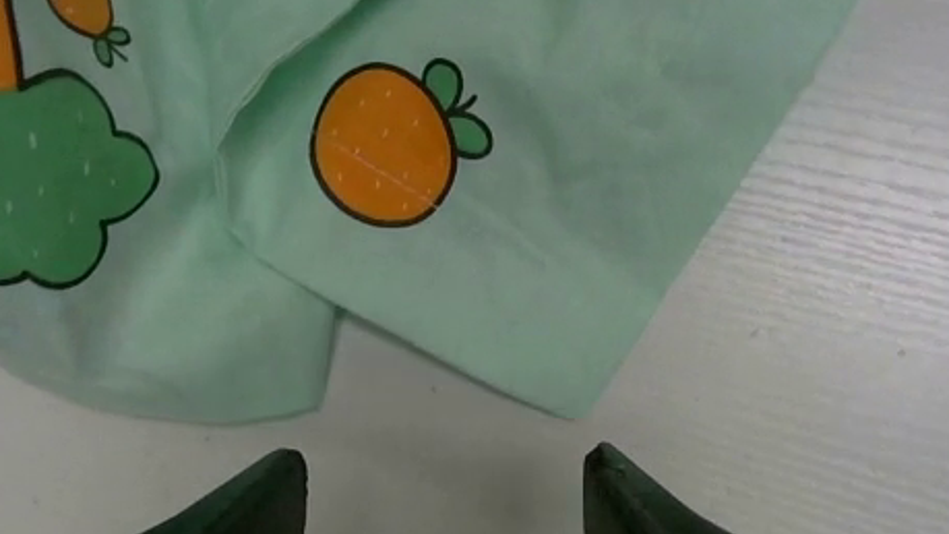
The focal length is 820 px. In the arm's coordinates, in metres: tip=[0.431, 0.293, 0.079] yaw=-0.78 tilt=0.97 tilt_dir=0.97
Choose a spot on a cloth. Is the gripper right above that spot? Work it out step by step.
Cloth: at (240, 98)
Spot straight below the gripper: (496, 453)
Error right in the image ≈ -0.062 m
Error up in the image ≈ 0.089 m
Image right, in the arm's axes = (cos(yaw), sin(yaw)) = (cos(-0.78), sin(-0.78)) = (0.711, -0.703)
Image up, in the arm's axes = (-sin(yaw), cos(yaw)) = (0.703, 0.711)
Move = error right · image right + error up · image up = -0.062 · (0.711, -0.703) + 0.089 · (0.703, 0.711) = (0.018, 0.107) m
Goal = tip + move = (0.431, 0.293) + (0.018, 0.107) = (0.449, 0.400) m
Length of the move = √(0.018² + 0.107²) = 0.109 m
Lined up (within 0.02 m)? 0.109 ≥ 0.02, so no
